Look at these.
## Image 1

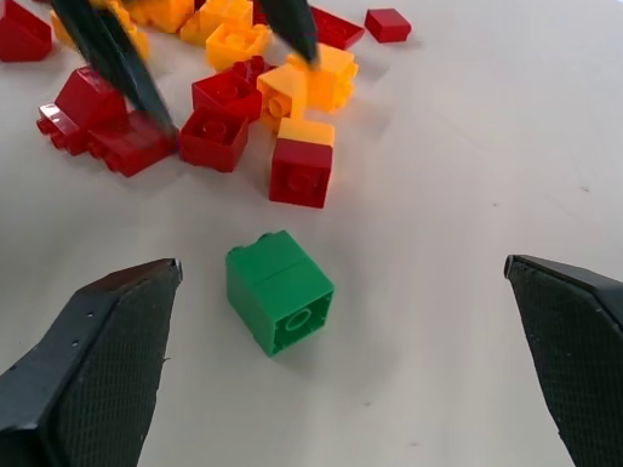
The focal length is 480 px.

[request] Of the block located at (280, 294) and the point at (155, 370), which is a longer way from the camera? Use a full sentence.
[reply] Between the block located at (280, 294) and the point at (155, 370), the object deeper in the scene is the block located at (280, 294).
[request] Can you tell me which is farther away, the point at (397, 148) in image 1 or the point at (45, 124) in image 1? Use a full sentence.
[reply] Between the point at (45, 124) in image 1 and the point at (397, 148) in image 1, the one that lies farther from the camera is the point at (397, 148) in image 1.
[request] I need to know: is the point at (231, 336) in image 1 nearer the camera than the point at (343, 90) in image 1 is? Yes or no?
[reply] Yes.
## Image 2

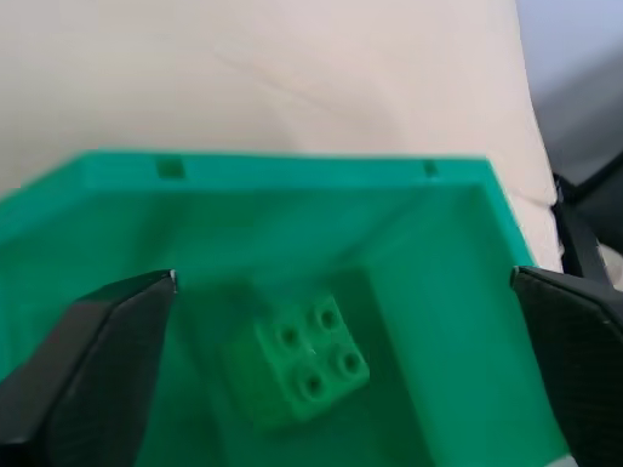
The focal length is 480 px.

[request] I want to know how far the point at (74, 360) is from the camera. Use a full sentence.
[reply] Along the camera's viewing axis, the point at (74, 360) is 62 millimetres out.
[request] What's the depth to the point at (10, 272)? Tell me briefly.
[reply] The depth of the point at (10, 272) is 114 millimetres.
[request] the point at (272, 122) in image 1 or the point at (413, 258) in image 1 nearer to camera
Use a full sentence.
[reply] Comparing how far the point at (272, 122) in image 1 and the point at (413, 258) in image 1 are from the camera, the nearer is the point at (413, 258) in image 1.
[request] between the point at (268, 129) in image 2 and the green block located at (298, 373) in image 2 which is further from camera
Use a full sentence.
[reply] For the point at (268, 129) in image 2 versus the green block located at (298, 373) in image 2, the deeper object is the point at (268, 129) in image 2.
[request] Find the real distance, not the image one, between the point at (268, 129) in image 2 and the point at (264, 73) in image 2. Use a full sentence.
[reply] The point at (264, 73) in image 2 lies at a distance from the point at (268, 129) in image 2 of about 39 millimetres.
